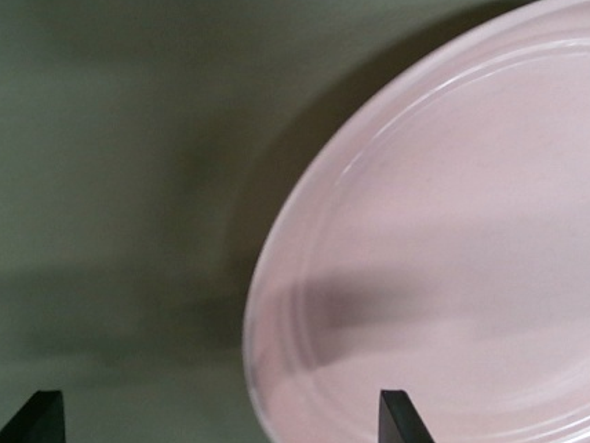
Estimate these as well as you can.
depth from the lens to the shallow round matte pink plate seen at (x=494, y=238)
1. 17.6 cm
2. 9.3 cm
1. 17.6 cm

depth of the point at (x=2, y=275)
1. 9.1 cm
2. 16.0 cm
2. 16.0 cm

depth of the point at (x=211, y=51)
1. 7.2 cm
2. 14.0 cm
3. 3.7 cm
2. 14.0 cm

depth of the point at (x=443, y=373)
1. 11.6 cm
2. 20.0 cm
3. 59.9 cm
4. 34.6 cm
2. 20.0 cm

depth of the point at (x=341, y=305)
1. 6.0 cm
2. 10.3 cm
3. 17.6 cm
3. 17.6 cm

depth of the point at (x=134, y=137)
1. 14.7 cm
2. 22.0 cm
1. 14.7 cm

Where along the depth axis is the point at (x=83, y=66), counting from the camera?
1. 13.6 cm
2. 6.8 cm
1. 13.6 cm

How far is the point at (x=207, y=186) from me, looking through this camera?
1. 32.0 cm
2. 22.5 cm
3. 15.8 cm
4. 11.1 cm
3. 15.8 cm

